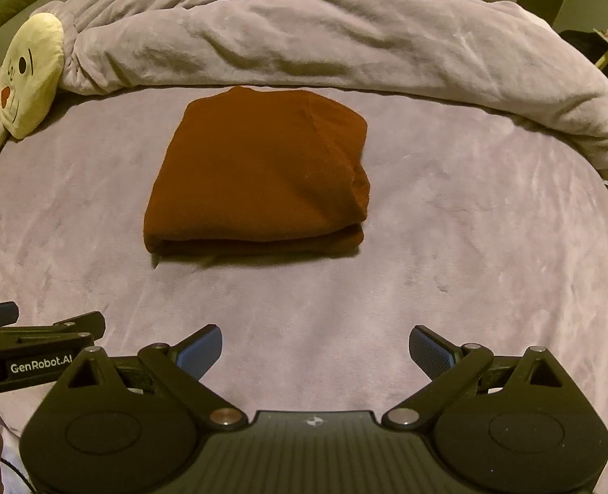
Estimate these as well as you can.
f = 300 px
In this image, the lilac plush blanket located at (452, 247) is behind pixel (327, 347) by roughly 4.4 cm.
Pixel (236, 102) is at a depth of 37.2 cm.
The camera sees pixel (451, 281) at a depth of 28.7 cm.
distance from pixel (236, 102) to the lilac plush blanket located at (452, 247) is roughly 33.1 cm
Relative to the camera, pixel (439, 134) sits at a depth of 38.7 cm.
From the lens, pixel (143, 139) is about 40.4 cm away.
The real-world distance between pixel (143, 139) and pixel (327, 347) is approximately 40.2 cm.
